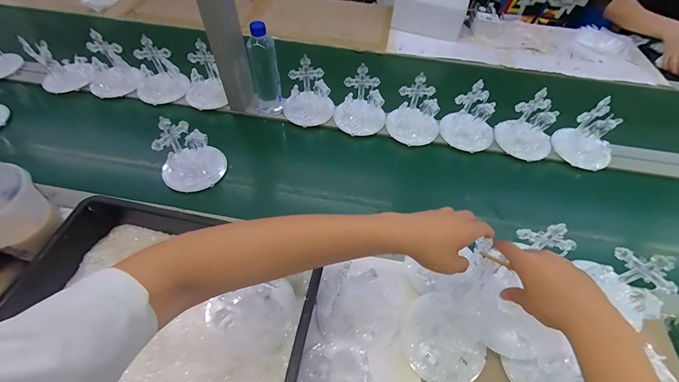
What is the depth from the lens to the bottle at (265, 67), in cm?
71.8
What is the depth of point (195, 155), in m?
0.587
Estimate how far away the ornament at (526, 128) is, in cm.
71.9
